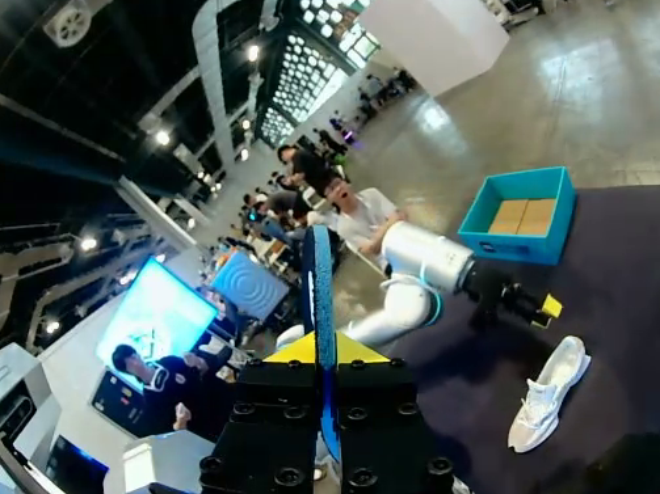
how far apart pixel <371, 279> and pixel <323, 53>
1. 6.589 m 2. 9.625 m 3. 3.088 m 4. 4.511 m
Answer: 1.
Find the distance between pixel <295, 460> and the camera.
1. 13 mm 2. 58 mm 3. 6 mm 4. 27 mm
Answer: 2.
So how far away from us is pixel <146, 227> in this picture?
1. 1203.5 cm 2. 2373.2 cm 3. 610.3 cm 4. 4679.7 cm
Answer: 3.
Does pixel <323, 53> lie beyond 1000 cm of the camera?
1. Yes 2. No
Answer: 2.
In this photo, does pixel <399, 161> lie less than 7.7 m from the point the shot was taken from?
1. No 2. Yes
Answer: 2.
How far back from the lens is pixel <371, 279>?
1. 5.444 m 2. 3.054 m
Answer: 2.
